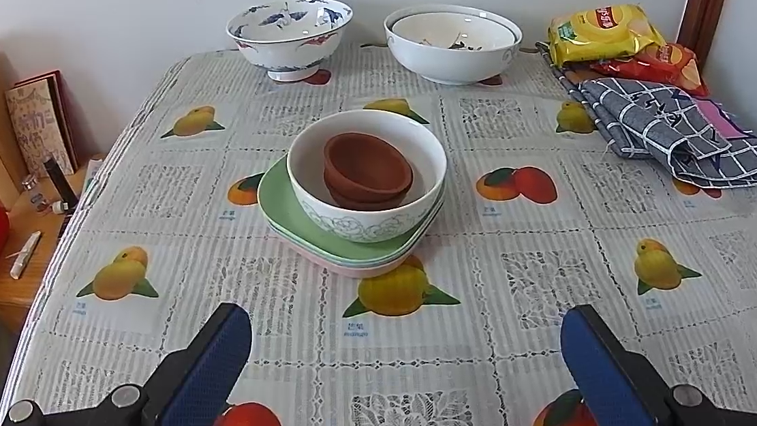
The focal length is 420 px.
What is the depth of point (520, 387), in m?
0.262
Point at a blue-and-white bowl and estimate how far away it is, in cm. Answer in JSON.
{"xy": [289, 51], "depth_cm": 49.2}
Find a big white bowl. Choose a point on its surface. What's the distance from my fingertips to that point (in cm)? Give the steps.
Where the fingertips would meet: at (405, 304), depth ≈ 13.1 cm
Big white bowl: at (486, 29), depth ≈ 61.2 cm
Forward = object depth − fingertip depth = 61.2 − 13.1 = 48.1 cm
Right of the fingertips ≈ 12.6 cm
Down from the fingertips ≈ -29.3 cm
Total distance = √(forward² + right² + down²) = √(48.1² + 12.6² + (-29.3)²) = 57.7 cm
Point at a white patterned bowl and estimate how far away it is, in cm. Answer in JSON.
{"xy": [365, 226], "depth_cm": 29.0}
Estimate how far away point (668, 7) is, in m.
0.661
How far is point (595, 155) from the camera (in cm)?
46.0
